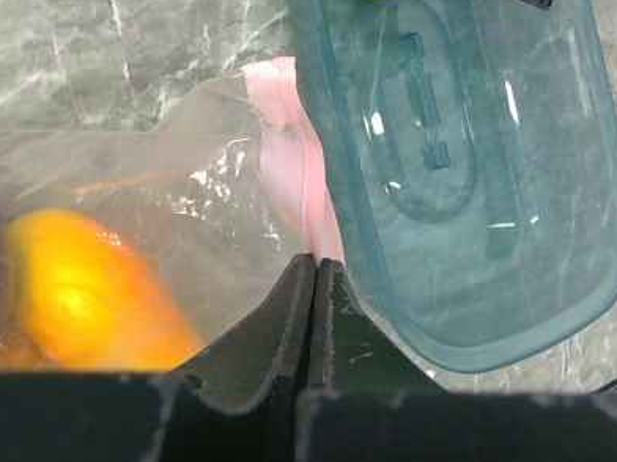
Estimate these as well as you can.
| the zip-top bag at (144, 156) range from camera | 0.361 metres |
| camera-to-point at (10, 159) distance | 0.326 metres |
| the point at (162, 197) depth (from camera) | 0.364 metres |
